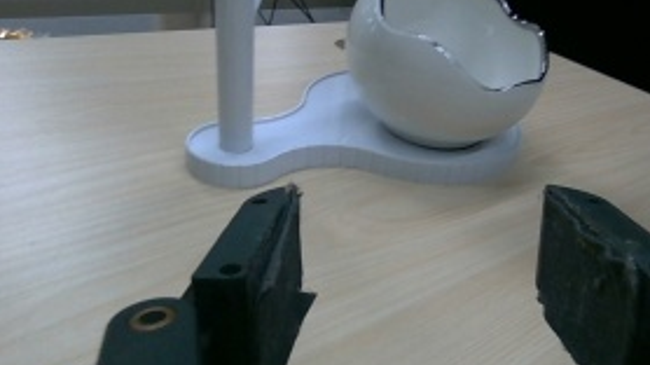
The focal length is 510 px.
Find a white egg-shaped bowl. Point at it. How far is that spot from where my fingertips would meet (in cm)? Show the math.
Where the fingertips would meet: pixel (424, 221), depth ≈ 11.4 cm
White egg-shaped bowl: pixel (447, 59), depth ≈ 28.2 cm
Ahead = object depth − fingertip depth = 28.2 − 11.4 = 16.8 cm
Right of the fingertips ≈ 2.7 cm
Down from the fingertips ≈ -7.8 cm
Total distance = √(ahead² + right² + down²) = √(16.8² + 2.7² + (-7.8)²) = 18.7 cm
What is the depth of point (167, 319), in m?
0.07
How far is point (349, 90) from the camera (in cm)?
40.4
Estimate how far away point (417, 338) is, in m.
0.22
